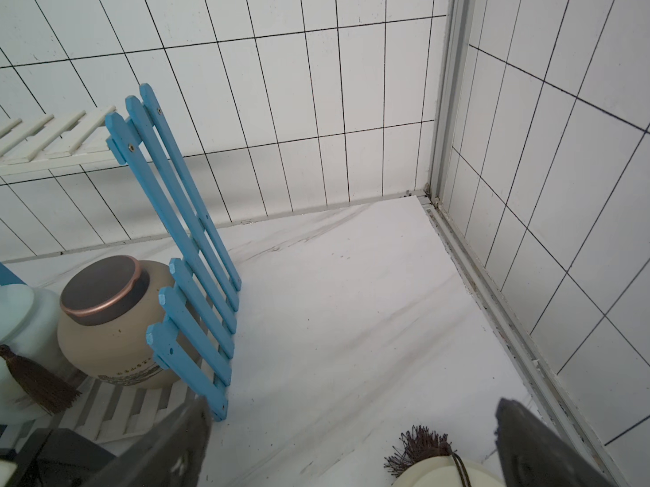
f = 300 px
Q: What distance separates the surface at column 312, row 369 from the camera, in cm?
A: Close to 39.3 cm.
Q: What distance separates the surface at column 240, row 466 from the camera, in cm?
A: Close to 32.9 cm.
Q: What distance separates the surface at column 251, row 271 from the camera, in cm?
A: Close to 53.6 cm.
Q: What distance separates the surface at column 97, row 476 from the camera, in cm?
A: Close to 6.7 cm.
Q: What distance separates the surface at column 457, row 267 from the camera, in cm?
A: Close to 49.2 cm.
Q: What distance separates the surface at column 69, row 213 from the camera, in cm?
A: Close to 64.9 cm.
